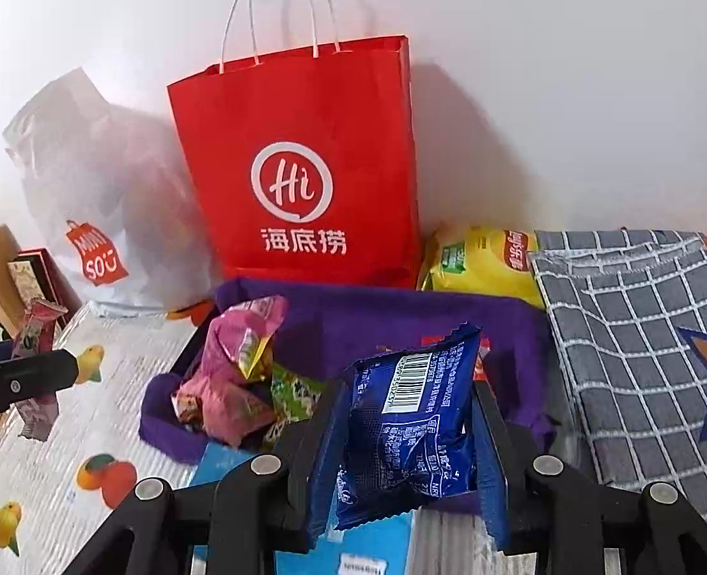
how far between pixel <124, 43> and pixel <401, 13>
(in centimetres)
36.4 cm.

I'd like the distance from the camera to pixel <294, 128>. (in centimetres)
32.4 cm.

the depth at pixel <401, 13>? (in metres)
0.333 m.

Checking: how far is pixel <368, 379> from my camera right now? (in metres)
0.123 m.

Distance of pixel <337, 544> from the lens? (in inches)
7.6 in.

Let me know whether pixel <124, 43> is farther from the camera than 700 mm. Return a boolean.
False

